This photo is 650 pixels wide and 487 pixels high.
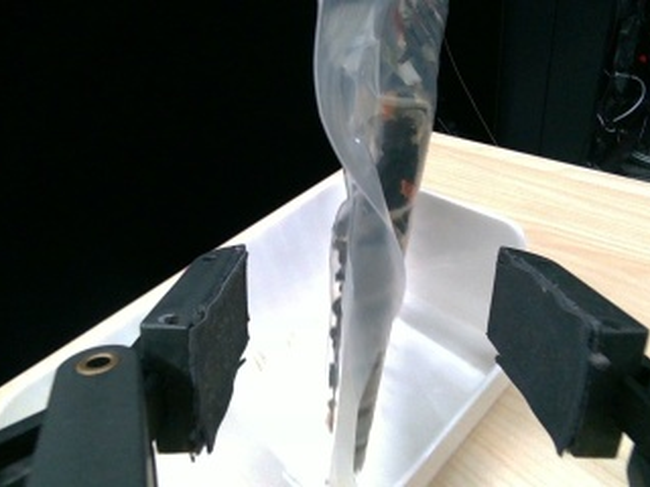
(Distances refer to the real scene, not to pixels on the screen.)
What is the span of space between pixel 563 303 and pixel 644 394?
1.7cm

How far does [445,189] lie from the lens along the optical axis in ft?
1.354

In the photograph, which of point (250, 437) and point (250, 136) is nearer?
point (250, 437)

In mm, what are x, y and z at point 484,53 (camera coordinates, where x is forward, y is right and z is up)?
(1236, 449, 535)

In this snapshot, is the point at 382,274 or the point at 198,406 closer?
the point at 198,406

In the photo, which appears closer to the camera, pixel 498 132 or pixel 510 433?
pixel 510 433

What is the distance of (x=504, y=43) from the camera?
3.882 feet

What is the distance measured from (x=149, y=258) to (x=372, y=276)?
37.30 inches

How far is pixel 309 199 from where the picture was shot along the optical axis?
0.954 ft

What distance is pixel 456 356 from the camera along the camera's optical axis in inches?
10.68

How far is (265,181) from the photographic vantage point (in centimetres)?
109.6

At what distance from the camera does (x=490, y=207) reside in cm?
37.7

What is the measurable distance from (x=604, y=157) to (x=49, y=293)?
1546 millimetres

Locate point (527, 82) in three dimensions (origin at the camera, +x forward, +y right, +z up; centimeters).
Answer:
(120.7, 55.6, 44.4)

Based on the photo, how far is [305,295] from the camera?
308 mm

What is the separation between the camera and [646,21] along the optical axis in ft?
4.440

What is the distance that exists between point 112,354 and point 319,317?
248 millimetres

